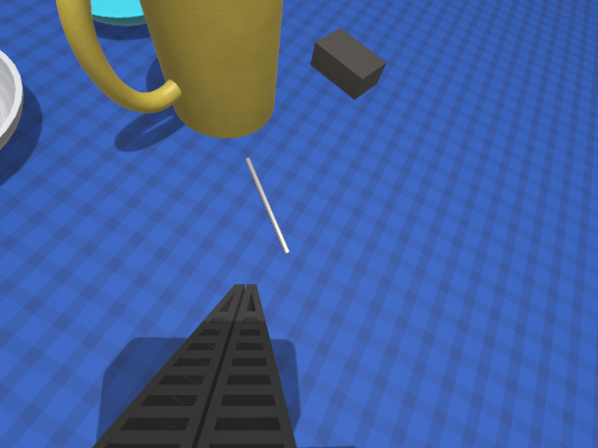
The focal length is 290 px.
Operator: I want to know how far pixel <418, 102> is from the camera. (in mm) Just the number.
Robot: 227
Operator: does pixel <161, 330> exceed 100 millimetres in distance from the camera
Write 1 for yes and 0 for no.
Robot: 1
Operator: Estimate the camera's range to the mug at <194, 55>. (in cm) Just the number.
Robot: 13.6
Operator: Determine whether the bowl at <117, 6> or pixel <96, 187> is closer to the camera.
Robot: pixel <96, 187>
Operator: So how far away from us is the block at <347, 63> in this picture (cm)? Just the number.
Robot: 20.6
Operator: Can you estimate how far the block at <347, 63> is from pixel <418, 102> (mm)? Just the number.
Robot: 66
